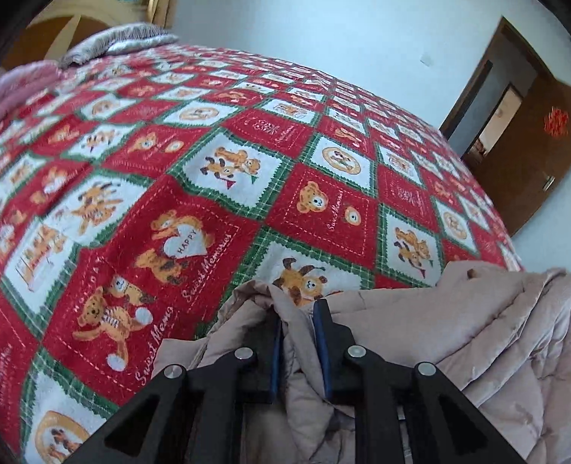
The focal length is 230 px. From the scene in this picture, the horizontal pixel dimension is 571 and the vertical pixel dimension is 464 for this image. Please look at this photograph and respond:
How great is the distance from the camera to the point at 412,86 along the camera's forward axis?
1.468m

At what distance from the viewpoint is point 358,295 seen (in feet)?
0.466

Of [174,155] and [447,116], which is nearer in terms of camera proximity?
[174,155]

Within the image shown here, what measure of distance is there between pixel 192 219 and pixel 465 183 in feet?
1.973

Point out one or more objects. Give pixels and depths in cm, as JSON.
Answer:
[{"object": "pale beige quilted padded coat", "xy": [461, 338], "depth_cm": 10.3}]

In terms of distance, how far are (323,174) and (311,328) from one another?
0.569 feet

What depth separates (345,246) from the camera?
0.603 ft

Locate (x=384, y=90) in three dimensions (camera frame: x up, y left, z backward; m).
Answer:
(1.205, -0.809, -1.564)

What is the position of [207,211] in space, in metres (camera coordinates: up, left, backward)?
(0.015, 0.056, -0.162)

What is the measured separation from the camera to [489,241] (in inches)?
11.61

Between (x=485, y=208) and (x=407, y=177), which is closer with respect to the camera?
(x=407, y=177)

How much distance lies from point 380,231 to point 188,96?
0.344 meters

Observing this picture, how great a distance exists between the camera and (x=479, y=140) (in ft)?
8.852

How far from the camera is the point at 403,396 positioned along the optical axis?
0.187 ft

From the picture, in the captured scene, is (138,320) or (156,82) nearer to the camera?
(138,320)

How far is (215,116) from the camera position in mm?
261

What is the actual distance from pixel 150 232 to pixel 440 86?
7.394 feet

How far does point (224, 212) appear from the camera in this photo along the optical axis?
166mm
